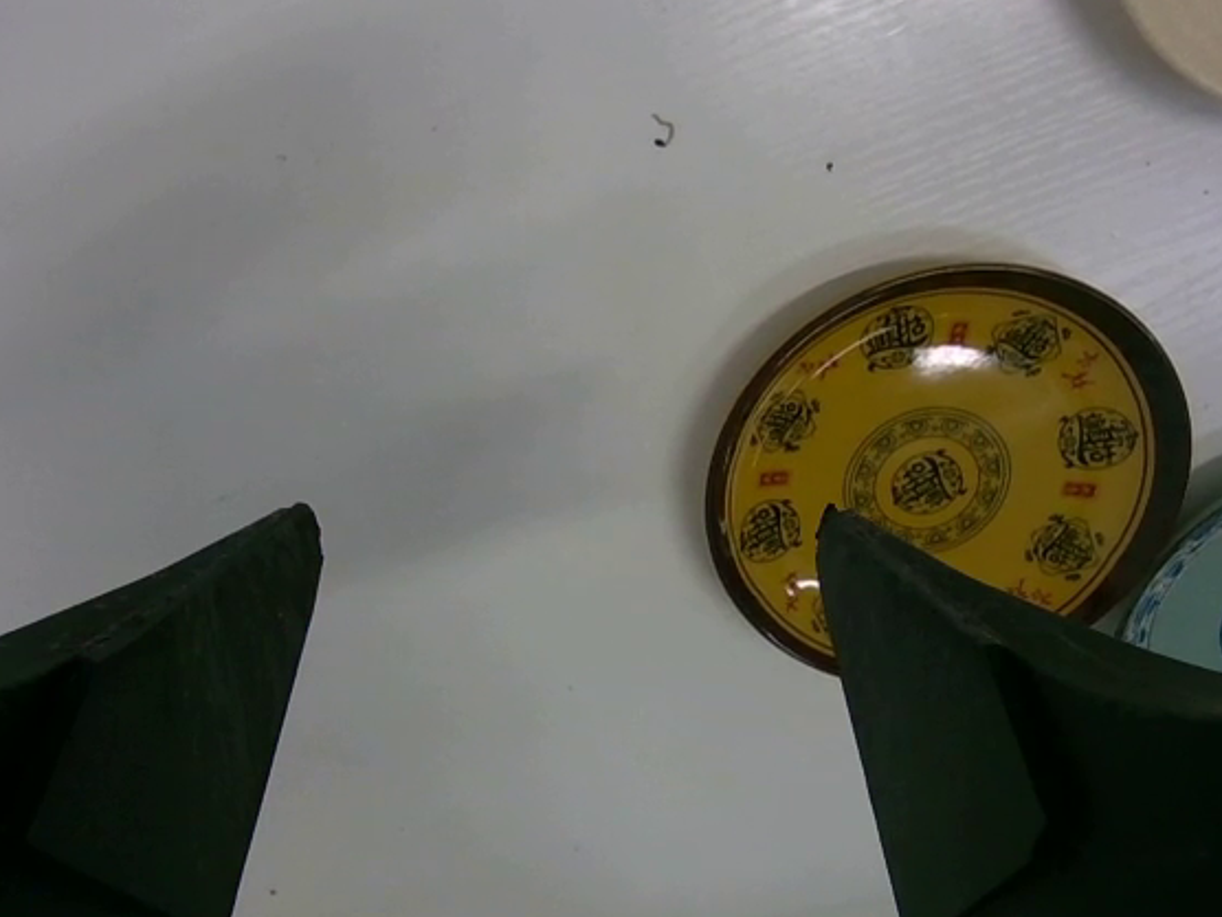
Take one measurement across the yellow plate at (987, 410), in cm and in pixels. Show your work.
True span ≈ 15.0 cm
Edge pixels: (705, 505), (1186, 410)
Apparent span = √((1186 - 705)² + (505 - 410)²) = 490 px
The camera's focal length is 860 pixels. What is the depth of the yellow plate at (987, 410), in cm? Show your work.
Depth = focal length × true span / apparent span = 860 × 15.0 / 490 = 26.3 cm
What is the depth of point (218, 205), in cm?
25.5
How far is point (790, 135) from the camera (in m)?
0.244
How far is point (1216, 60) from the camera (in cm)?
22.8
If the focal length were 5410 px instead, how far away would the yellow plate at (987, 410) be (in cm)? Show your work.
Depth = focal length × true span / apparent span = 5410 × 15.0 / 490 = 165.6 cm
